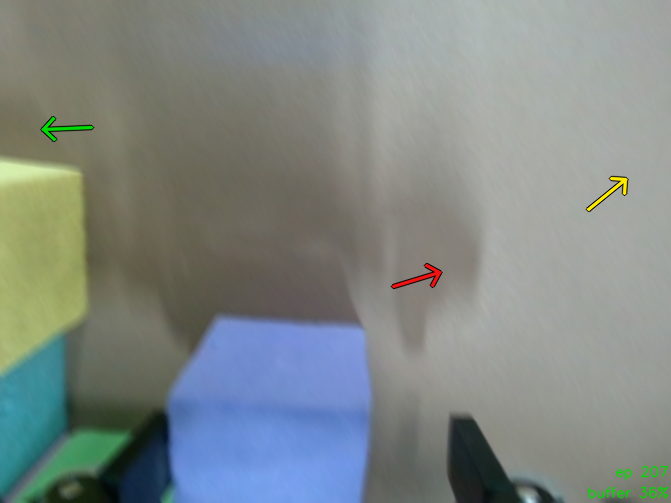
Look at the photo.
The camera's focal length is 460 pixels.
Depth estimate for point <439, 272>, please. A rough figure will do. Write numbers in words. eighteen centimetres
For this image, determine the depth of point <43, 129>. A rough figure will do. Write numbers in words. seventeen centimetres
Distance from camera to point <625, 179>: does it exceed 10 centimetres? yes
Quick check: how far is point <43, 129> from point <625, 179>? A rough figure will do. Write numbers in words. twenty-one centimetres
